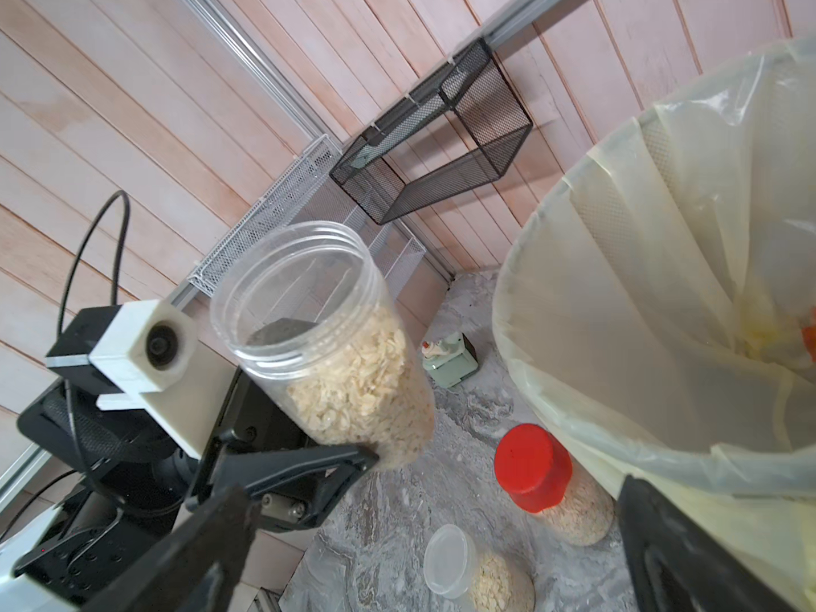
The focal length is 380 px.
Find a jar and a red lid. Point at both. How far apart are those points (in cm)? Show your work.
Jar: pixel (364, 369), depth ≈ 16.3 cm
Red lid: pixel (531, 457), depth ≈ 35.7 cm
Offset across the image ≈ 16.6 cm
Depth offset = 35.7 - 16.3 = 19.4 cm
Distance = √(offset across the image² + depth offset²) = √(16.6² + 19.4²) = 25.5 cm
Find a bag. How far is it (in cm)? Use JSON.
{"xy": [752, 305], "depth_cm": 33.3}
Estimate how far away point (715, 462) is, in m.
0.130
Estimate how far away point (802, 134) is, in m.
0.254
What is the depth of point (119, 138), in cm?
62.2
